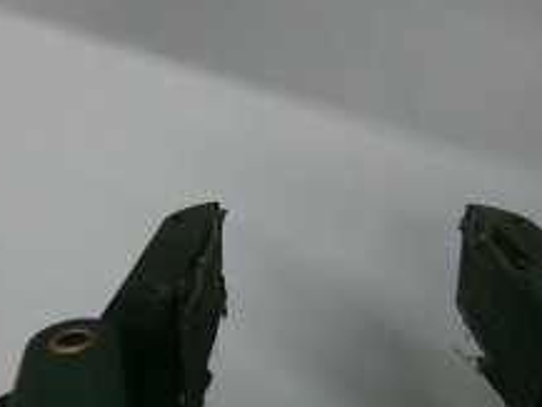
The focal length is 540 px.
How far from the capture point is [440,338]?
4.91 inches

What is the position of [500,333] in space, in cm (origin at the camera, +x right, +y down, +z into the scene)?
(3.5, 2.0, 8.1)

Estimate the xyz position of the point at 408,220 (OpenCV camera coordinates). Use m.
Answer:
(0.036, 0.005, 0.141)

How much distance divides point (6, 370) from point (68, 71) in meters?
0.105

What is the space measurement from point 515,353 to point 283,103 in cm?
11.1

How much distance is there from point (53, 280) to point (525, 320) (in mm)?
125

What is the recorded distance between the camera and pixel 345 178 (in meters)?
0.152

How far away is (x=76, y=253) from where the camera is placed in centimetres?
15.6

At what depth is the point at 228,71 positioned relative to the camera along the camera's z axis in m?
0.181

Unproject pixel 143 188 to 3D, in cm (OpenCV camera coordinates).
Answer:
(-3.8, -0.4, 16.3)

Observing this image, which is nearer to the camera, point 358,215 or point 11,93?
point 358,215

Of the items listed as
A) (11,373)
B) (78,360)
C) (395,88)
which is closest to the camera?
(78,360)

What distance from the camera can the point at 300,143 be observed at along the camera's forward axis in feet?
0.527

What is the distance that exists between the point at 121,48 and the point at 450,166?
0.123m

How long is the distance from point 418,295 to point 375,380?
0.023m

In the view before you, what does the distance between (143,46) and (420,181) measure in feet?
0.364

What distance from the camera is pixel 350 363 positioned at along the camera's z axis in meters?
0.126

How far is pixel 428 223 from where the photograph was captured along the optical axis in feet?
0.459

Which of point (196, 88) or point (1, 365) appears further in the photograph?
point (196, 88)

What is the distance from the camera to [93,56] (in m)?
0.198

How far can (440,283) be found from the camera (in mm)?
131

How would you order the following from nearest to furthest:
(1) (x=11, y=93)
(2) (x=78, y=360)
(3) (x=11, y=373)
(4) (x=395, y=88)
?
(2) (x=78, y=360), (3) (x=11, y=373), (4) (x=395, y=88), (1) (x=11, y=93)

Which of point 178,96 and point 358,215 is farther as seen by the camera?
point 178,96
